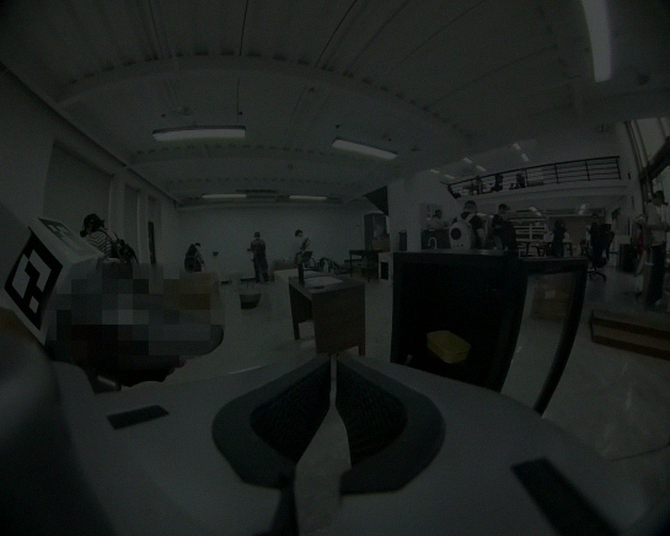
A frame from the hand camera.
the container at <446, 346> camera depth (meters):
0.6
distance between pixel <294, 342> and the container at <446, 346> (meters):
1.8
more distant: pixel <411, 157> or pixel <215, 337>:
pixel <411, 157>
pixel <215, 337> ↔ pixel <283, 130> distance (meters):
3.2
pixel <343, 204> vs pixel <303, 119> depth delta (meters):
3.6
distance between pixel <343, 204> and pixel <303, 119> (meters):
3.7
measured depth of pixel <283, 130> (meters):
2.4
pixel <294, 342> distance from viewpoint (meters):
2.0
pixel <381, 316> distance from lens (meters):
2.6
